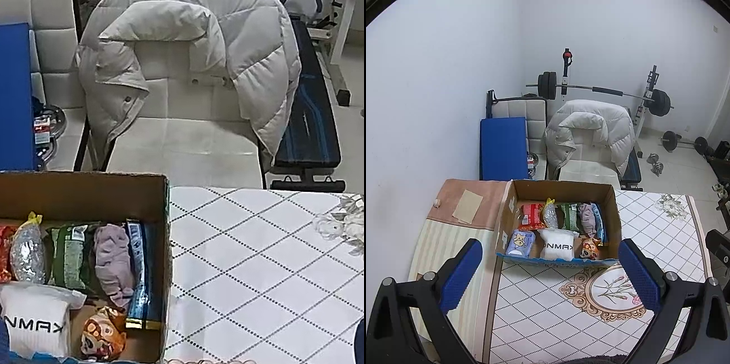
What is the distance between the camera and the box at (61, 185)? 57.8 centimetres.
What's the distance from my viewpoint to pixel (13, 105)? 105.3 centimetres.
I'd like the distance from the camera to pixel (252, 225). 65.0 centimetres.
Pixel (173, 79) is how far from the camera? 114.4 centimetres.
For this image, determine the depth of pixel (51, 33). 110.4 centimetres.
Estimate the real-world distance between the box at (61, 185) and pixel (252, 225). 29.7 centimetres.
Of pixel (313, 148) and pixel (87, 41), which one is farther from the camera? Pixel (313, 148).
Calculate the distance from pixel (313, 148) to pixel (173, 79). 74.5 centimetres.
